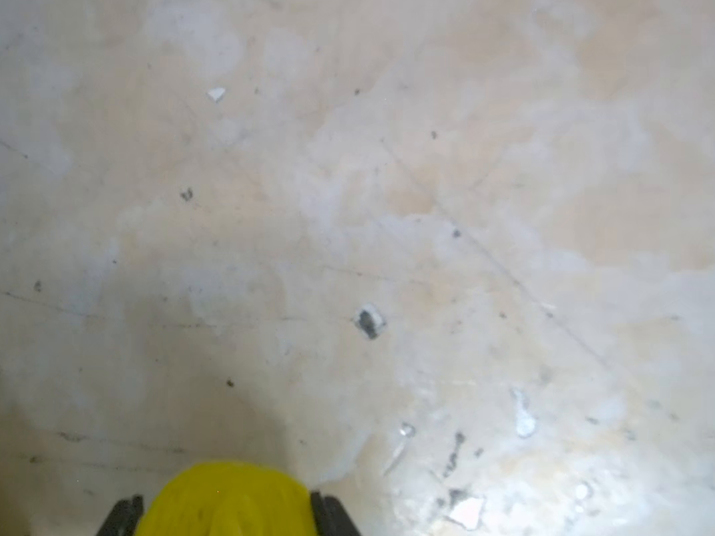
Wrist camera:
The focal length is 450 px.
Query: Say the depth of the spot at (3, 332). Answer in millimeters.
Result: 97 millimeters
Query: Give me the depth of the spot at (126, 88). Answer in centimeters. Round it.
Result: 10 centimeters
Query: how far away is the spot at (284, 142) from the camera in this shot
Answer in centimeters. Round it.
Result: 11 centimeters
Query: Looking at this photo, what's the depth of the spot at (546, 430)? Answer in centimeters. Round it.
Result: 12 centimeters
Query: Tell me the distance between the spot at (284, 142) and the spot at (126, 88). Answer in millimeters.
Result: 42 millimeters
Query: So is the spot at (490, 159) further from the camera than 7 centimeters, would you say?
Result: yes
